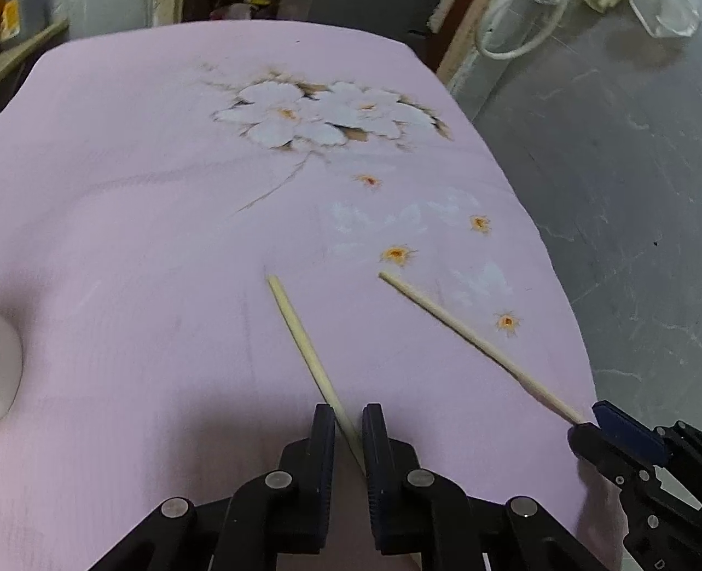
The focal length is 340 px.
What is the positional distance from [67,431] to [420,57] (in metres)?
1.36

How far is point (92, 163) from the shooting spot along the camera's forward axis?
155mm

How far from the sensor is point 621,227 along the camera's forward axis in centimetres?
48.6

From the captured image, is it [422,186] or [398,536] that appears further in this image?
[422,186]

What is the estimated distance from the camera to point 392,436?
12.3 cm

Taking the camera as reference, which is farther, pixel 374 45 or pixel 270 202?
pixel 374 45

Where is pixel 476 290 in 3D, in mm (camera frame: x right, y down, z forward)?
(68, 2, 174)

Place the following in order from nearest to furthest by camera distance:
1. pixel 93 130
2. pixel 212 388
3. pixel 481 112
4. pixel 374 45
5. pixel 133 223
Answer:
pixel 212 388
pixel 133 223
pixel 93 130
pixel 374 45
pixel 481 112

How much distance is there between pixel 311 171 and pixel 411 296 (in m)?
0.09

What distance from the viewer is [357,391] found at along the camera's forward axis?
12.9 centimetres

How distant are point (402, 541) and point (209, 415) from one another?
8.2 cm

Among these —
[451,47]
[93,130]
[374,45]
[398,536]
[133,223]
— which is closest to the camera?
[398,536]

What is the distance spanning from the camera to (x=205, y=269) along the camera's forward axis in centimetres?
13.9

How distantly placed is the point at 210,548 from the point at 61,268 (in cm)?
14.5

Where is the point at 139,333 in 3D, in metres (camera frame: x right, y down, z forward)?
(-0.086, 0.017, 0.117)

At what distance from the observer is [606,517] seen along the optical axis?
0.12m

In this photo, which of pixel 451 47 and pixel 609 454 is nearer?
pixel 609 454

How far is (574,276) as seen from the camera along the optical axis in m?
0.61

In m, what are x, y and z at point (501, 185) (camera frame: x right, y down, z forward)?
(0.121, -0.084, 0.247)

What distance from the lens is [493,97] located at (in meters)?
0.78

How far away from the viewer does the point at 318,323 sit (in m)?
0.14

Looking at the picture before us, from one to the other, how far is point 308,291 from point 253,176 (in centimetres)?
7.9

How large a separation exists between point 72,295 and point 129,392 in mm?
58
